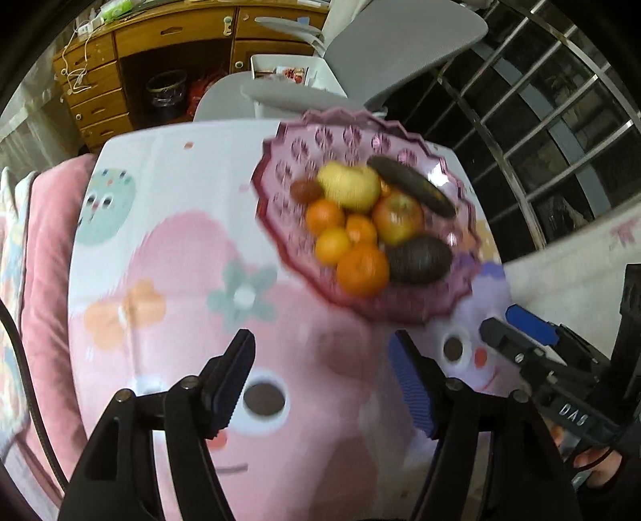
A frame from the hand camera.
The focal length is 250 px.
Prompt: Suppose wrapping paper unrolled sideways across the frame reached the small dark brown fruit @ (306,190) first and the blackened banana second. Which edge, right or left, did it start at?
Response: left

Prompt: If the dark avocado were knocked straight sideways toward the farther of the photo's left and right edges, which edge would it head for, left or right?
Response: left

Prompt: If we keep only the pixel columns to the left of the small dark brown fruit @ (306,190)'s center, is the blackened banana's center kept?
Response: no

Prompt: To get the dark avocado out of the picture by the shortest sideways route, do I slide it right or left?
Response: right

